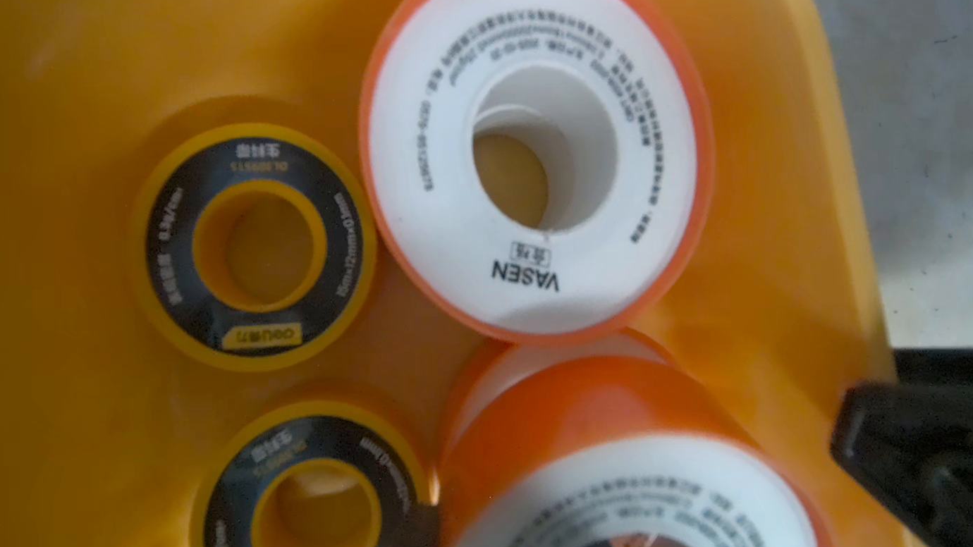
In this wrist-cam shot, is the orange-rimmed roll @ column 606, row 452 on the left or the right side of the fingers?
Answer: Right.
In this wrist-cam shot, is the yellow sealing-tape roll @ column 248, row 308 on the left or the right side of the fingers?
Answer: Left.
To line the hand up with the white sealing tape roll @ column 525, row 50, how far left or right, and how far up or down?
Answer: Right: 0.003 m, up: 0.080 m.
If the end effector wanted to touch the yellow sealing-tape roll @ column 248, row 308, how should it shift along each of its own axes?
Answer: Left: 0.061 m, up: 0.028 m, forward: 0.032 m.
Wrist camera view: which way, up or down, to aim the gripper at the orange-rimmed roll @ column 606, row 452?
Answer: Up.
